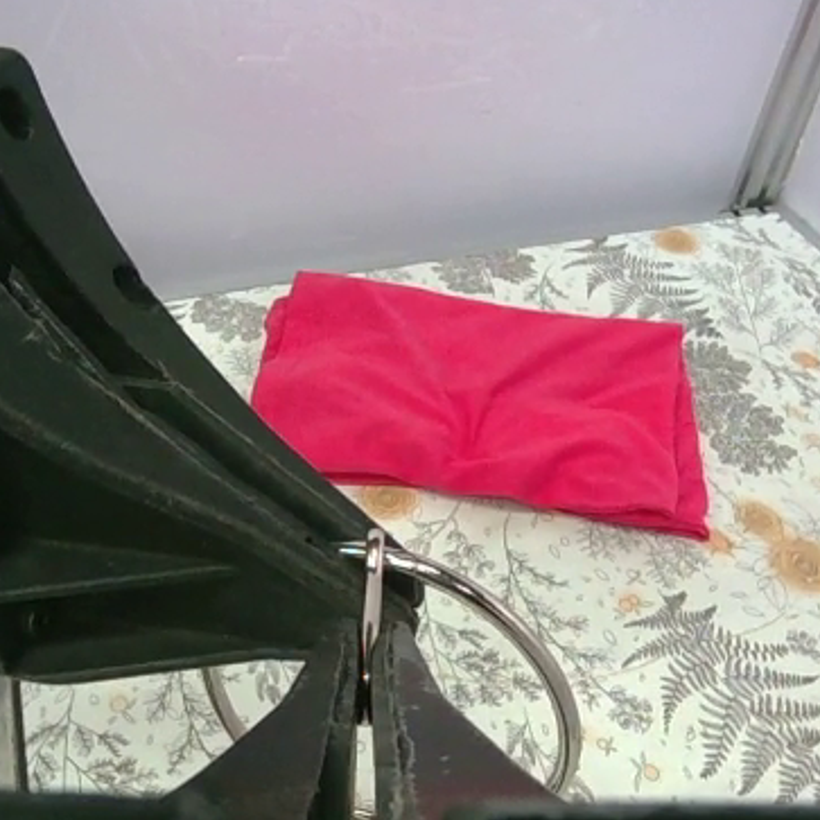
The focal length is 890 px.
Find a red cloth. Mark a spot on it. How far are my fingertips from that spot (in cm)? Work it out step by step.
Where the fingertips would meet: pixel (369, 642), depth ≈ 14.9 cm
Red cloth: pixel (394, 385), depth ≈ 59.4 cm
Forward = object depth - fingertip depth = 59.4 - 14.9 = 44.5 cm
Right of the fingertips ≈ 1.4 cm
Down from the fingertips ≈ -11.7 cm
Straight-line distance = √(forward² + right² + down²) = √(44.5² + 1.4² + (-11.7)²) = 46.0 cm
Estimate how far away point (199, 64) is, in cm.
63.9
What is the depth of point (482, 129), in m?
0.74
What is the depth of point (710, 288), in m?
0.74
